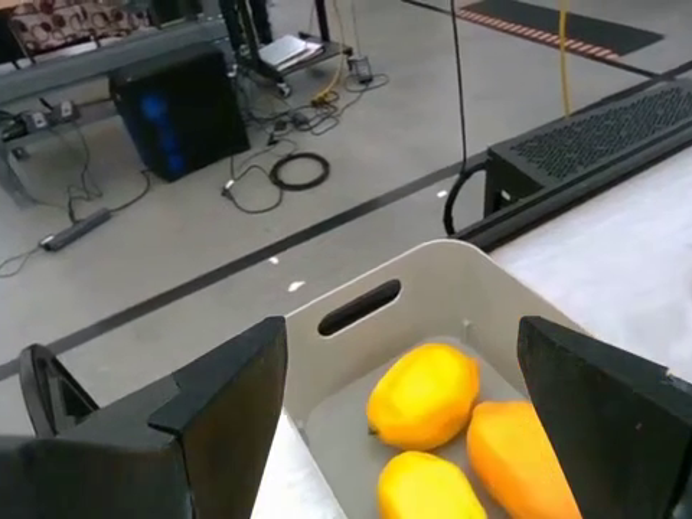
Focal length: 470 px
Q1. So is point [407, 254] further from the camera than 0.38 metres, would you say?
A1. no

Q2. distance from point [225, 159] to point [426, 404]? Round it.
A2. About 2.3 metres.

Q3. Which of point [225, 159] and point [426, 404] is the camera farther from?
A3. Point [225, 159] is farther.

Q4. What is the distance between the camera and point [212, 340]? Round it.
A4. About 1.5 metres.

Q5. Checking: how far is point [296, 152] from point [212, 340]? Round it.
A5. That's roughly 1.2 metres.

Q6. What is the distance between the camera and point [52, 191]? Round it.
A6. Approximately 2.4 metres.

